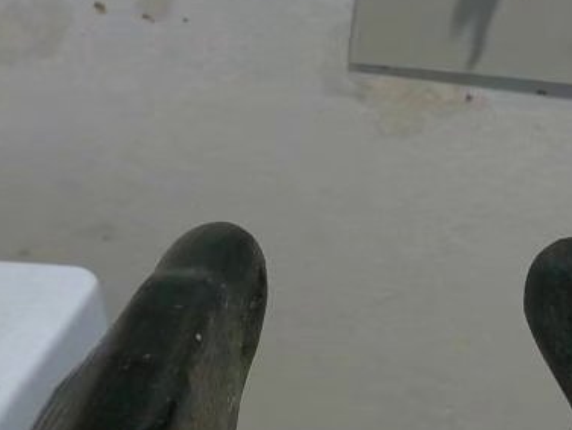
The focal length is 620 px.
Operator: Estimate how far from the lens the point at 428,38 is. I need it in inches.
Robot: Estimated at 17.3 in.
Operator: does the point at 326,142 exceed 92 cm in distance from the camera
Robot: No
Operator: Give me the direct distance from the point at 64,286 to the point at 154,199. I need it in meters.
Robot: roughly 0.129 m
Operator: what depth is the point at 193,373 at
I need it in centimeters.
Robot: Its depth is about 6.7 cm.
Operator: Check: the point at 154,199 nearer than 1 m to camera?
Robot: Yes
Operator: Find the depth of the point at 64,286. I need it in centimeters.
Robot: Estimated at 42.2 cm.
